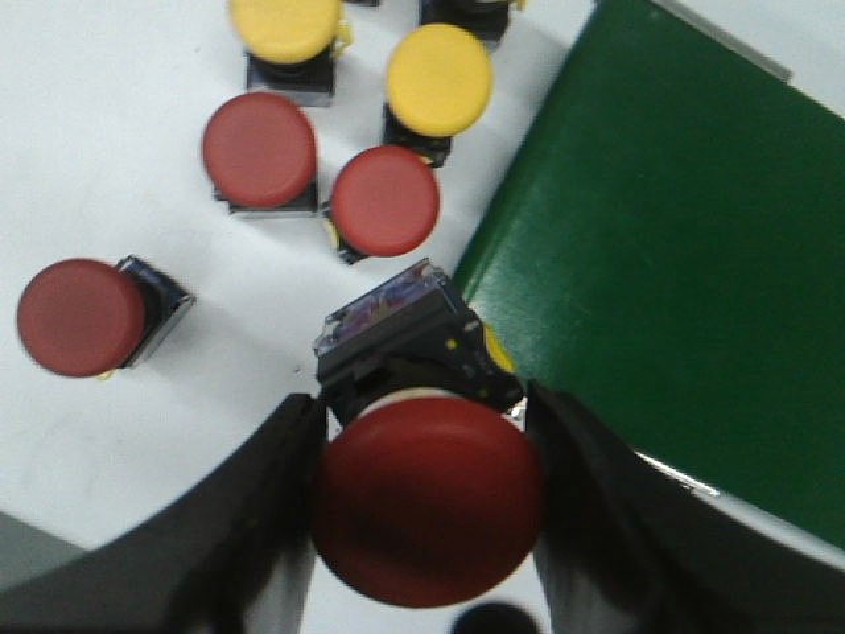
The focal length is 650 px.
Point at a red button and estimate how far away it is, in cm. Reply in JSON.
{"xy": [81, 309], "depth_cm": 21.2}
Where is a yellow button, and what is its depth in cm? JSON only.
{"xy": [439, 69], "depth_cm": 23.0}
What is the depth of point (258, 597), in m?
0.07
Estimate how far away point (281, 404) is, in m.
0.11
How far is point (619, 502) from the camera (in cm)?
7.7
